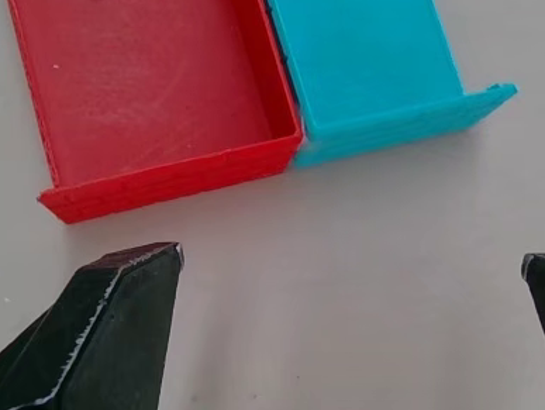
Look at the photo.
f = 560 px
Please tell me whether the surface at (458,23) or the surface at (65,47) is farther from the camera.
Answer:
the surface at (458,23)
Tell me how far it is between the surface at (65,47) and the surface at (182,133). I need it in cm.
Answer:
4.5 centimeters
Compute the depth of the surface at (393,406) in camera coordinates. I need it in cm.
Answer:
17.1 centimeters
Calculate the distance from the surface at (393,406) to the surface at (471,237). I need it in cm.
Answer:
6.3 centimeters
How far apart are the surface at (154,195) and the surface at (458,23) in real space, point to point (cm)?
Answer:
13.2 centimeters
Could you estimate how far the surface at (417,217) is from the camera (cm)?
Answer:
18.8 centimeters
